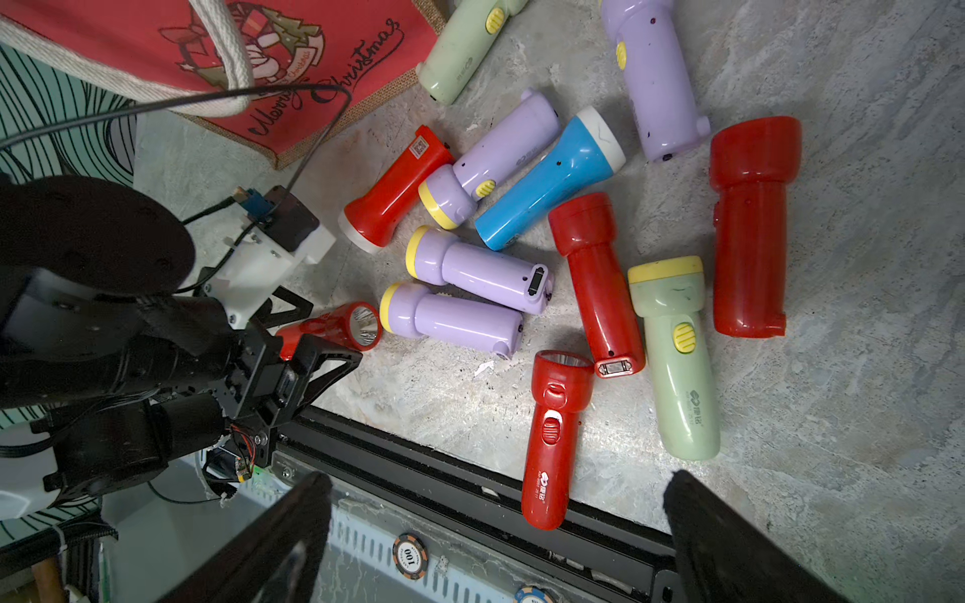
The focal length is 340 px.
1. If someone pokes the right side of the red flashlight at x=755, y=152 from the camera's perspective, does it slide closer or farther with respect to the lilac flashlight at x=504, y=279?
closer
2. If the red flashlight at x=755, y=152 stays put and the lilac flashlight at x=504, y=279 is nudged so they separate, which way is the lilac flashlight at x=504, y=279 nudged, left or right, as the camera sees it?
left
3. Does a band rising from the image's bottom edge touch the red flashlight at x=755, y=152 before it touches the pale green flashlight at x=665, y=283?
no
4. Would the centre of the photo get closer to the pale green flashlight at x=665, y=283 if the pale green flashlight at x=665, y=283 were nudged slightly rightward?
no
